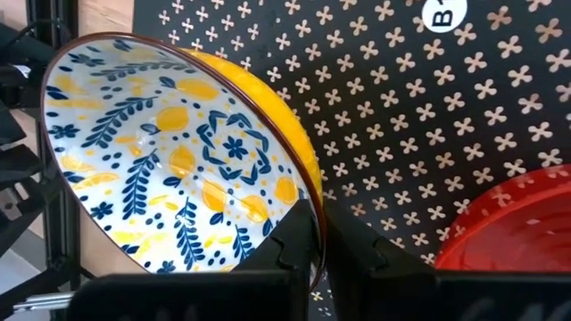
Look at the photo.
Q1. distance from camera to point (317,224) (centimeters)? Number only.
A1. 9

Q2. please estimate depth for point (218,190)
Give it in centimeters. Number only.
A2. 15

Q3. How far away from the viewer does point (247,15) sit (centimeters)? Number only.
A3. 14

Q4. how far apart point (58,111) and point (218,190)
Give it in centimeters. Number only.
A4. 8

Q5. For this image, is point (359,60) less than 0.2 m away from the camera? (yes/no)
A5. yes

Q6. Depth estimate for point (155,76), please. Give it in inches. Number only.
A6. 5

